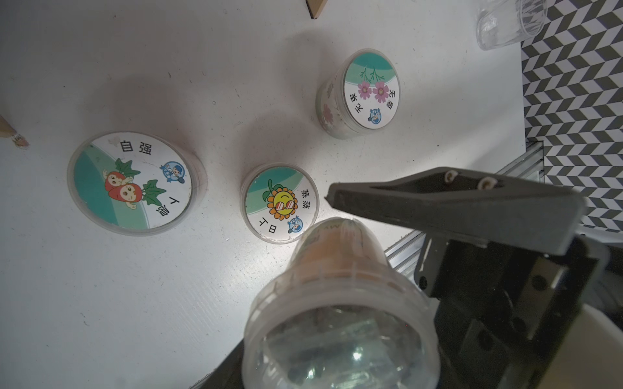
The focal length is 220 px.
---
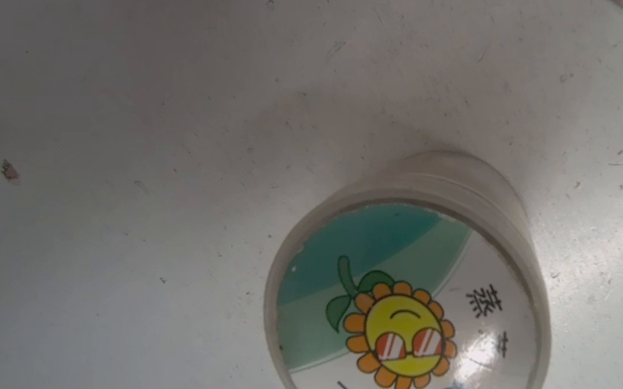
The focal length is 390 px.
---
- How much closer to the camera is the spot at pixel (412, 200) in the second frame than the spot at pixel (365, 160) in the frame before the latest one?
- 10.6 in
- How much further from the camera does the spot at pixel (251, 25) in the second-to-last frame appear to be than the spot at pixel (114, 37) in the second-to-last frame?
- 1.8 in
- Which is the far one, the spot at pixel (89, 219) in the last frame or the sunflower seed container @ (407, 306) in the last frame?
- The spot at pixel (89, 219) in the last frame
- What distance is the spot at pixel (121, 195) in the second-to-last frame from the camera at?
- 7.0 in
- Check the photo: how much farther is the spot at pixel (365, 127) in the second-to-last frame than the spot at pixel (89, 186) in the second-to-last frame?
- 3.6 in
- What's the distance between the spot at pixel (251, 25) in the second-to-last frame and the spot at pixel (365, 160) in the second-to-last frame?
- 9.0 in
